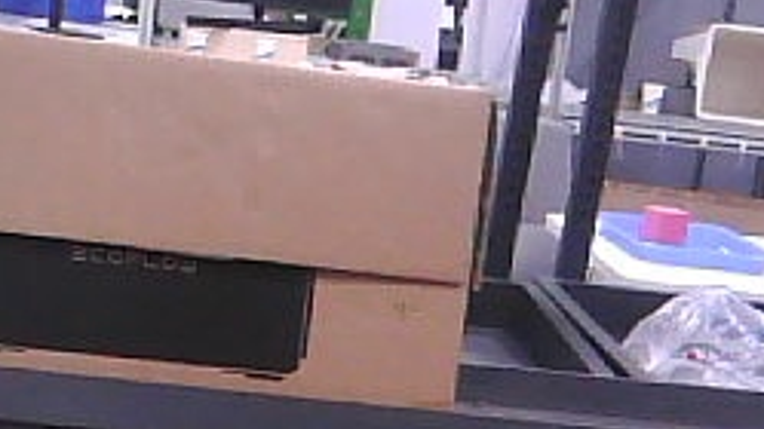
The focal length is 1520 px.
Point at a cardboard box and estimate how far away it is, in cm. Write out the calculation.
Location: (1, 197)
Endpoints: (102, 371), (138, 51)
Apparent size = sqrt((138 - 102)**2 + (371 - 51)**2) = 322 px
Real size ~ 20.3 cm
Depth = focal length * real size / apparent size = 1520 * 20.3 / 322 = 95.8 cm
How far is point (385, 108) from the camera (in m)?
0.962
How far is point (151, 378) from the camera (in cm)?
98.9
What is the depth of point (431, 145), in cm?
97.0
